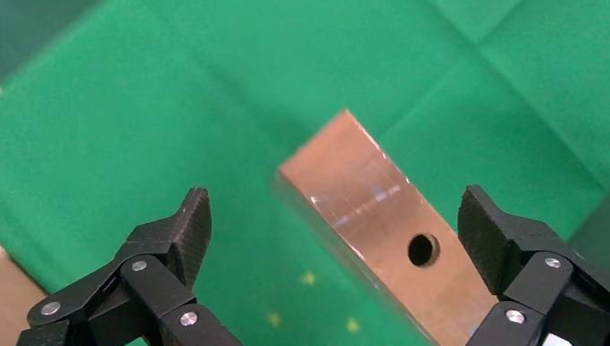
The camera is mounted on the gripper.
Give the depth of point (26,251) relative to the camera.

39.2 cm.

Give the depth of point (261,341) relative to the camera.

44.3 cm.

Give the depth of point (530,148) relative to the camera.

49.4 cm.

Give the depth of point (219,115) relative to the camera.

42.4 cm.

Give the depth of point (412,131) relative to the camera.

46.4 cm.

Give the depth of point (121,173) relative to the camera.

40.7 cm.

